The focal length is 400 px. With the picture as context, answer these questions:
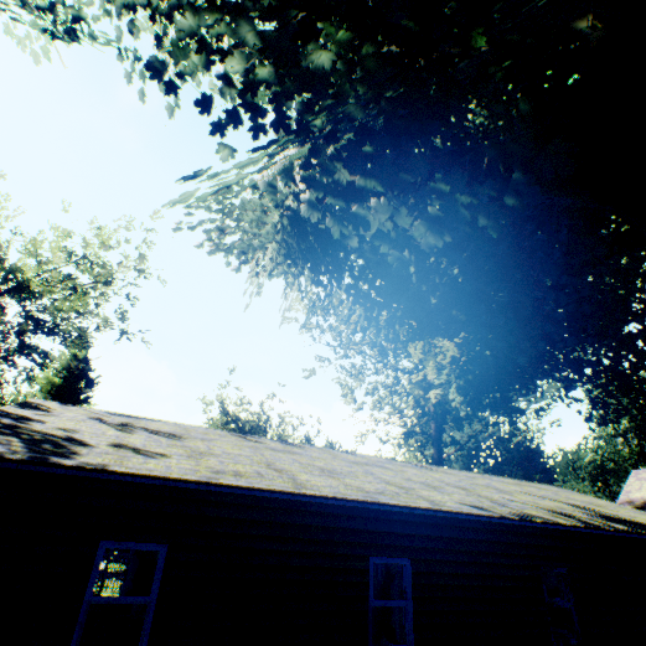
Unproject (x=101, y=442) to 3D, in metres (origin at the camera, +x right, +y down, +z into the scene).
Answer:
(-4.07, 2.20, 7.21)

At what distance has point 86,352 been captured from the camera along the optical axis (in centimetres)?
2956

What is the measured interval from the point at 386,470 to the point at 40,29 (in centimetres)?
1349

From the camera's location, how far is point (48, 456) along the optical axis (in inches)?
217

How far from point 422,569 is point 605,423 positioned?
22.1ft

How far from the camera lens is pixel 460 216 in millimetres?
6845

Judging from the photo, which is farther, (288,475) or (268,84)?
(288,475)

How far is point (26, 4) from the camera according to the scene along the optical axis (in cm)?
884

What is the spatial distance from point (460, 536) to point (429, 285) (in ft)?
19.7

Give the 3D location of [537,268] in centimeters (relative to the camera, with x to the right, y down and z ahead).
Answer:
(490, -123, 912)

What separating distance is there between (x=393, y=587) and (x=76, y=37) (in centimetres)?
1613

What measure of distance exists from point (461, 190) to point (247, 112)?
3.97 m

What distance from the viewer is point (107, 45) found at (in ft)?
32.7

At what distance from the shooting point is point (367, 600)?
762 centimetres

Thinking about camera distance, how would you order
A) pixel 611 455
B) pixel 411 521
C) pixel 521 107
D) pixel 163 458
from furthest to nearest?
1. pixel 611 455
2. pixel 411 521
3. pixel 163 458
4. pixel 521 107

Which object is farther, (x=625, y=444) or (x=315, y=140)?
(x=625, y=444)

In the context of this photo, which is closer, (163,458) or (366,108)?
(366,108)

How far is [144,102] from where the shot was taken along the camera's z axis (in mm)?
9453

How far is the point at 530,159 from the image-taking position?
19.5 ft

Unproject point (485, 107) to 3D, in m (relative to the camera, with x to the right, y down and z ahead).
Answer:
(4.35, -5.76, 10.81)

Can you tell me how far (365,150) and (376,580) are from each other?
39.9 ft

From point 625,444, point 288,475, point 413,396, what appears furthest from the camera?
point 625,444

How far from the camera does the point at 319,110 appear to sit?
4946 millimetres
